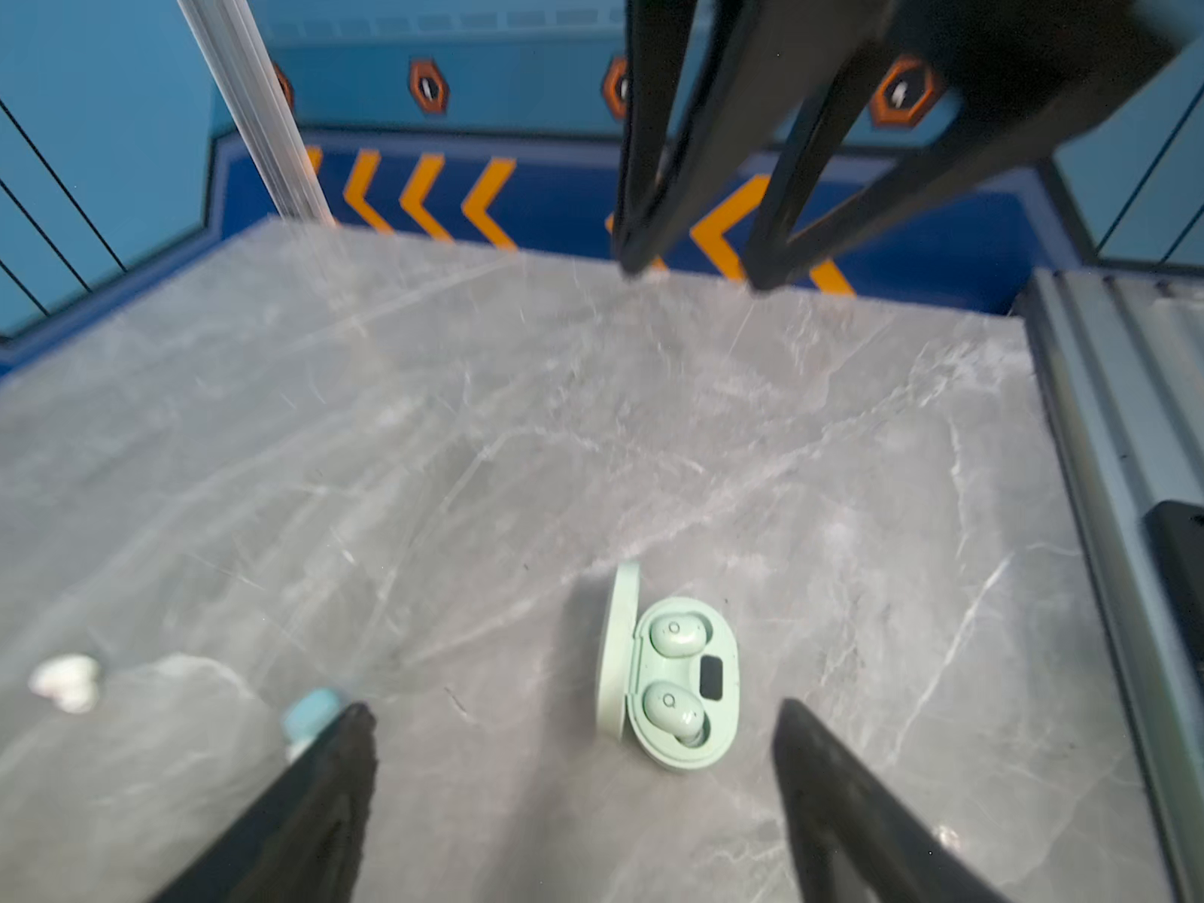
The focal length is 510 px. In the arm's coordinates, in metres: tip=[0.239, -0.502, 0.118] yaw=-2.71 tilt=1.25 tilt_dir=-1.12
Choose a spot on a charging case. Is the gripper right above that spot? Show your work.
Charging case: at (629, 666)
Where the gripper would land: (591, 848)
Gap right in the picture ≈ 0.017 m
Gap up in the picture ≈ 0.044 m
Picture right, in the arm's axes = (cos(yaw), sin(yaw)) = (cos(-2.71), sin(-2.71)) = (-0.908, -0.418)
Picture up, in the arm's axes = (-sin(yaw), cos(yaw)) = (0.418, -0.908)
Move = gap right * picture right + gap up * picture up = 0.017 * (-0.908, -0.418) + 0.044 * (0.418, -0.908) = (0.003, -0.047) m
Target = tip + move = (0.239, -0.502) + (0.003, -0.047) = (0.242, -0.549) m
Length of the move = sqrt(0.003^2 + (-0.047)^2) = 0.047 m
Lined up (within 0.02 m)? 0.047 >= 0.02, so no
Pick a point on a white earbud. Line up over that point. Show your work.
White earbud: at (679, 631)
Where the gripper would land: (591, 848)
Gap right in the picture ≈ 0.037 m
Gap up in the picture ≈ 0.060 m
Picture right, in the arm's axes = (cos(yaw), sin(yaw)) = (cos(-2.71), sin(-2.71)) = (-0.908, -0.418)
Picture up, in the arm's axes = (-sin(yaw), cos(yaw)) = (0.418, -0.908)
Move = gap right * picture right + gap up * picture up = 0.037 * (-0.908, -0.418) + 0.060 * (0.418, -0.908) = (-0.009, -0.070) m
Target = tip + move = (0.239, -0.502) + (-0.009, -0.070) = (0.230, -0.572) m
Length of the move = sqrt((-0.009)^2 + (-0.070)^2) = 0.071 m
Lined up before the move (within 0.02 m)? 0.071 >= 0.02, so no
